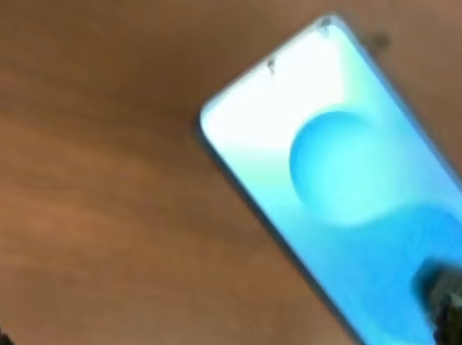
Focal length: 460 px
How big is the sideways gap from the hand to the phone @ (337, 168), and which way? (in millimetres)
Around 44 mm right.

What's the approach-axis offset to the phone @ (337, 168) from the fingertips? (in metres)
0.084 m along the approach axis.

